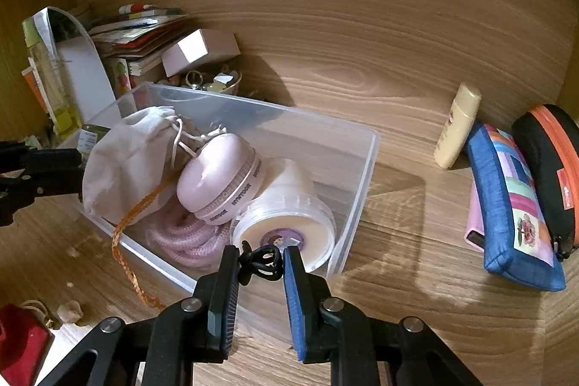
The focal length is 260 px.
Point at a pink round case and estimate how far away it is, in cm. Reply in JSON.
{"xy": [219, 179], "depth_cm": 15.4}
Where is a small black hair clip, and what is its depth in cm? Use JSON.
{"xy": [260, 261], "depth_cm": 11.8}
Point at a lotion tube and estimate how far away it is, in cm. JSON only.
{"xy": [457, 128], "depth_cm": 21.3}
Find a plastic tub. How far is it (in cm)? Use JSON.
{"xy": [284, 231], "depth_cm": 15.7}
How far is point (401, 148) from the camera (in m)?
0.283
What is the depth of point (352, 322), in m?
0.066
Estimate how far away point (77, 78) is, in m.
0.291
